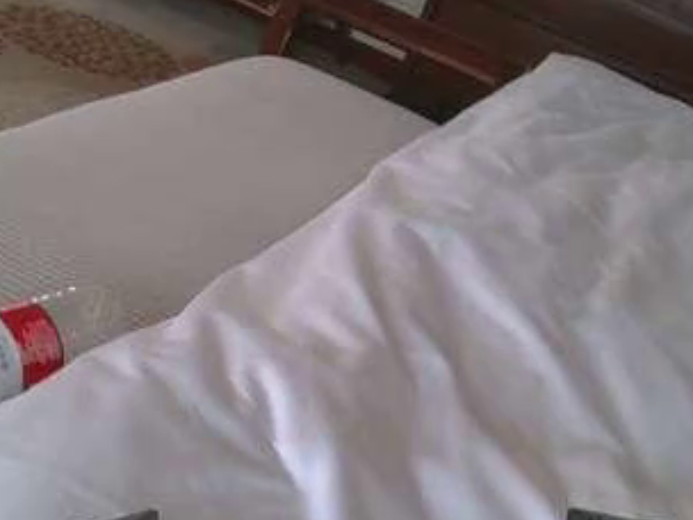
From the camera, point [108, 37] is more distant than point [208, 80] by 1437 mm.
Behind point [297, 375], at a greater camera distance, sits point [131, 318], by 325 mm.
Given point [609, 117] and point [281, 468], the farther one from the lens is point [609, 117].
